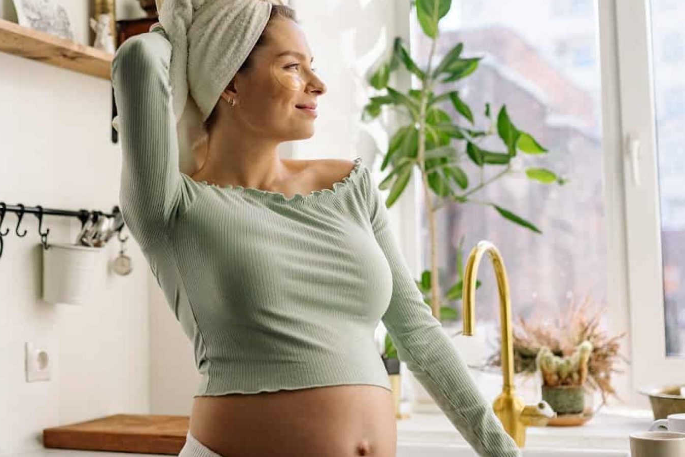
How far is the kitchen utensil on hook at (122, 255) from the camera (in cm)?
235.4
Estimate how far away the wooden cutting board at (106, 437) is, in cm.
210.4
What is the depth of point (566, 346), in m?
2.47
